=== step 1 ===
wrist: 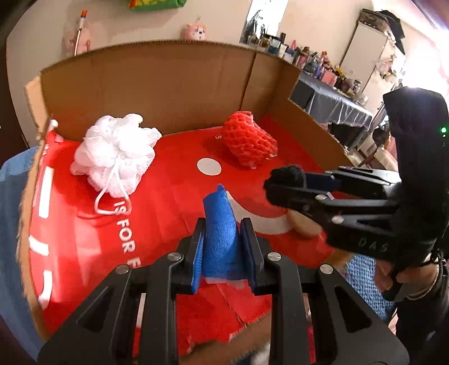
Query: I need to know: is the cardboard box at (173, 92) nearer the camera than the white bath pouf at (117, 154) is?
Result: no
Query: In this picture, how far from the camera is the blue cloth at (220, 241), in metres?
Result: 0.092 m
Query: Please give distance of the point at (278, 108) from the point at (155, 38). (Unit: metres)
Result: 0.979 m
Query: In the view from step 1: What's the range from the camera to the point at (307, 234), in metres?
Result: 0.178 m
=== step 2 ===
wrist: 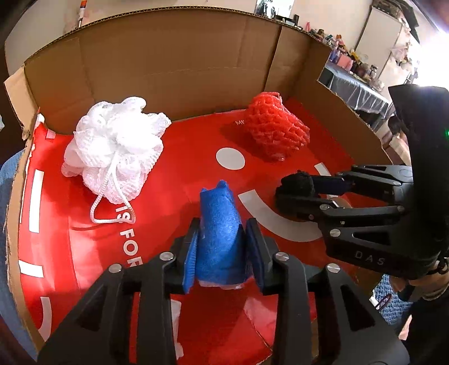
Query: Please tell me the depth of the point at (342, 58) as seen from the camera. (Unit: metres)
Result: 0.885 m
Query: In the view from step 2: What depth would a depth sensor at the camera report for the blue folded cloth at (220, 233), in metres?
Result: 0.097 m
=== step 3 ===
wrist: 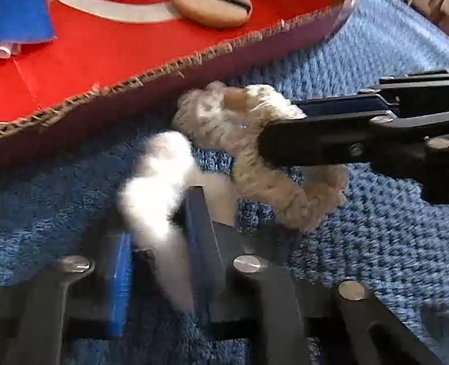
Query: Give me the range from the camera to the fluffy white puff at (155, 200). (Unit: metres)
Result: 0.109 m
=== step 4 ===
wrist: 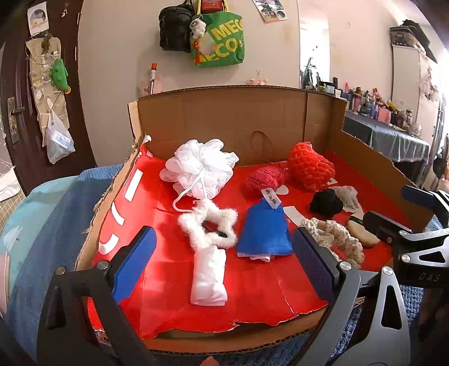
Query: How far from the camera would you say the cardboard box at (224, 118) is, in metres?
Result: 0.256 m
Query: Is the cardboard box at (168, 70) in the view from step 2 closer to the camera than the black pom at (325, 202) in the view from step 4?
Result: yes
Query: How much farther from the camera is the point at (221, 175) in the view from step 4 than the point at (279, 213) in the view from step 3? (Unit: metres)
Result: 0.085 m
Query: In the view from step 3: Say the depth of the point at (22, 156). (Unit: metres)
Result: 0.108 m
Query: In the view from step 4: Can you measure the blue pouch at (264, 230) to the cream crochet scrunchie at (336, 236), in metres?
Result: 0.075 m
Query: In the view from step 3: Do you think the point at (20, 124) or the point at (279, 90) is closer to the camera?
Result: the point at (20, 124)
